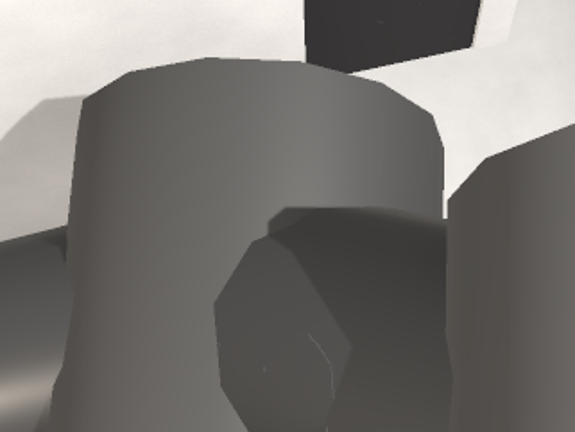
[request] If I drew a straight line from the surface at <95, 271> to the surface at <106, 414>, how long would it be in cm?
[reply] about 3.8 cm
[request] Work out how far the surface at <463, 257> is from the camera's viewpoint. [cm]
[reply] about 27.3 cm
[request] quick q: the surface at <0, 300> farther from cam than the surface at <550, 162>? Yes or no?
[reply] yes
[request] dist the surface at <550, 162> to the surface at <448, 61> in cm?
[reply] about 59.9 cm
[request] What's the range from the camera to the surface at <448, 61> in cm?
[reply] about 84.3 cm
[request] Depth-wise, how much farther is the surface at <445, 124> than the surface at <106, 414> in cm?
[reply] about 49.9 cm
